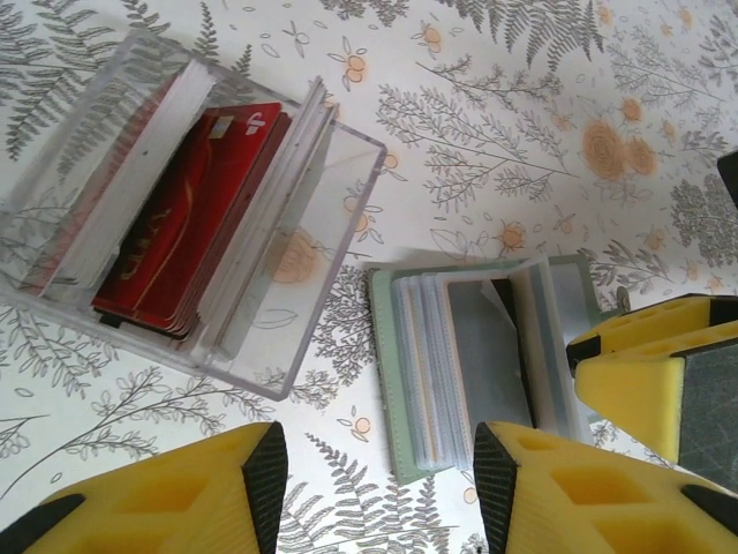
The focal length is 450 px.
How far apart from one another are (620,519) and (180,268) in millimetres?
133

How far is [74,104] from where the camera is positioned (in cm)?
18.9

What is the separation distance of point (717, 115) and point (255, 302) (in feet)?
1.469

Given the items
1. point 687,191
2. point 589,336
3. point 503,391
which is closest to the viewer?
point 589,336

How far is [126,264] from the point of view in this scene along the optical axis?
0.492 ft

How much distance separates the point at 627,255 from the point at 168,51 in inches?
12.35

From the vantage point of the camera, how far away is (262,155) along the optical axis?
0.520 ft

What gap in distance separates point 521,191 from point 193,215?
0.687 ft

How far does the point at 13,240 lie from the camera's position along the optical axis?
17.2cm

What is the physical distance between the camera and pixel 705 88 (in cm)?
40.4

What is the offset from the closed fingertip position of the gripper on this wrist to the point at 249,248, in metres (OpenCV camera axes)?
(-0.043, -0.044, 0.056)

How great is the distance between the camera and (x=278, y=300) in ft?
0.693

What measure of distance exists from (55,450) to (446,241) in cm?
20.3

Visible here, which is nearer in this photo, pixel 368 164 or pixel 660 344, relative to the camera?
pixel 660 344

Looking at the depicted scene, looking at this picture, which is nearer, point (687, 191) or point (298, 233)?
point (298, 233)

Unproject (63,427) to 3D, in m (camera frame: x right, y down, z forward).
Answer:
(-0.118, 0.057, 0.169)

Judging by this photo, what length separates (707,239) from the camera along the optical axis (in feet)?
1.200

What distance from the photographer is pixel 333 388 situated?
215mm

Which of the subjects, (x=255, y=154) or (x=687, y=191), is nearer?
(x=255, y=154)

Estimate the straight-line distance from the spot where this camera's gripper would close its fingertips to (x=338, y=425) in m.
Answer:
0.126

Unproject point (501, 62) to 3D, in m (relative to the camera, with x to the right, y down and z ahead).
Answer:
(0.086, -0.144, 0.299)

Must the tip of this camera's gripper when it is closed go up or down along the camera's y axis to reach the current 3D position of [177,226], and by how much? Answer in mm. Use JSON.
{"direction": "up", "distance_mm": 52}

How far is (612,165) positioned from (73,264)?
34.2 centimetres

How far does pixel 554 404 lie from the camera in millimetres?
228

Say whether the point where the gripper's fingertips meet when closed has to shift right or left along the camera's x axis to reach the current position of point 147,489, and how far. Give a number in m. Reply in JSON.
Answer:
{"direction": "left", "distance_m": 0.036}

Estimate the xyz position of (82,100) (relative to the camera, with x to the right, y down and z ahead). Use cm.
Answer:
(-12.4, -7.6, 19.0)

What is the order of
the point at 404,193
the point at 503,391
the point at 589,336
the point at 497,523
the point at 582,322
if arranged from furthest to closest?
the point at 582,322 → the point at 404,193 → the point at 503,391 → the point at 589,336 → the point at 497,523
